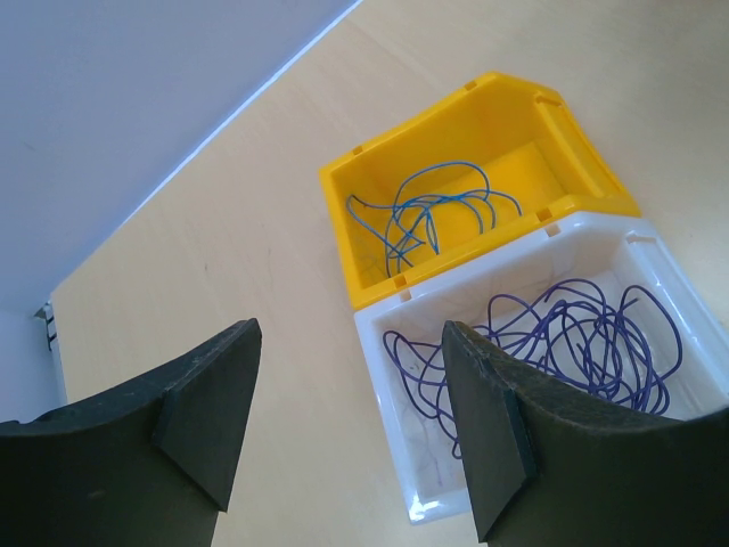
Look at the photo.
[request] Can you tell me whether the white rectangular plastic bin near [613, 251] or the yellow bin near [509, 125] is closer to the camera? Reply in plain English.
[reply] The white rectangular plastic bin near [613, 251] and the yellow bin near [509, 125] differ in depth, and the closer of them is the white rectangular plastic bin.
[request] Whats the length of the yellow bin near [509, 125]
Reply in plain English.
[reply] Judging from the image, the yellow bin near [509, 125] is about 0.178 m long.
